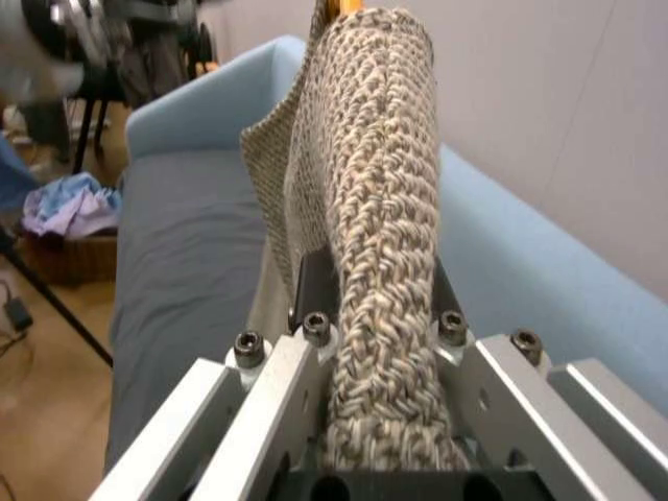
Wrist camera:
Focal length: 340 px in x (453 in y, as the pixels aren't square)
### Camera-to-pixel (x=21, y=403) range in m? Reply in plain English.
The scene depth at pixel (x=21, y=403) is 1.08 m.

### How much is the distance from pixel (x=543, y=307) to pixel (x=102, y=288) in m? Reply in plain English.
The distance of pixel (x=543, y=307) from pixel (x=102, y=288) is about 1.56 m.

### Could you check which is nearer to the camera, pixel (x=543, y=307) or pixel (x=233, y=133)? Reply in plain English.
Between pixel (x=543, y=307) and pixel (x=233, y=133), the one closer to the camera is pixel (x=543, y=307).

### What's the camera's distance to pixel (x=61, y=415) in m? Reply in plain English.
Pixel (x=61, y=415) appears at a camera distance of 1.06 m.

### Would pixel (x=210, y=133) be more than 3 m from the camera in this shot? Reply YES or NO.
NO.

